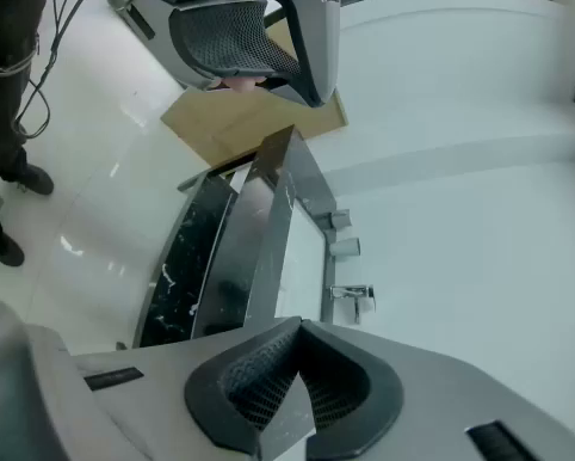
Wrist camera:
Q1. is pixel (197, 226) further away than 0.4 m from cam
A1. yes

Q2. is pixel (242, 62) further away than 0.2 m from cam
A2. no

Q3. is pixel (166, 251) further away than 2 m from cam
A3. no

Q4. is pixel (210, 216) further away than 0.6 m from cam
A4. yes

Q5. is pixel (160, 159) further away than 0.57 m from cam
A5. yes

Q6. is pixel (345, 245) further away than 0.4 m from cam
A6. yes

